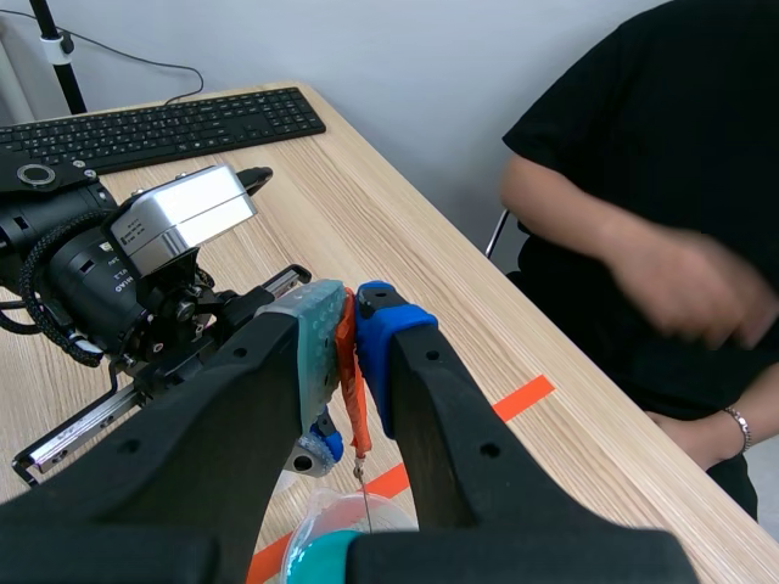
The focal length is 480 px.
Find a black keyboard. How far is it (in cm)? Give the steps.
Position in the image: (130, 139)
Edge pixels: (28, 153), (315, 113)
Apparent size = √((315 - 28)² + (153 - 113)²) = 290 px
Physical size ≈ 38.5 cm
Distance from the camera = focal length × physical size / apparent size = 480 × 38.5 / 290 = 63.7 cm
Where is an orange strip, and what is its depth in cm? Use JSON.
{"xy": [265, 562], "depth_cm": 35.4}
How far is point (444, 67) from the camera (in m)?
0.794
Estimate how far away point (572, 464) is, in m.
0.443
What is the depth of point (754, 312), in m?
0.556
